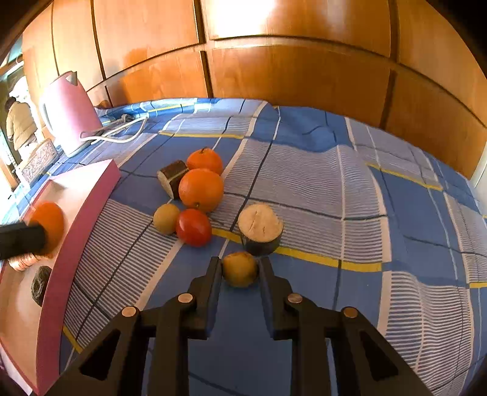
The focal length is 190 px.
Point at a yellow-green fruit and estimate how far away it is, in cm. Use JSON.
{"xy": [239, 266], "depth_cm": 11.3}
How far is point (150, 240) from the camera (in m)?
0.155
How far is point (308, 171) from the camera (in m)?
0.200
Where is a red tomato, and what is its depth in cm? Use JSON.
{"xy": [193, 227], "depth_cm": 13.8}
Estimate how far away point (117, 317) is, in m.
0.059
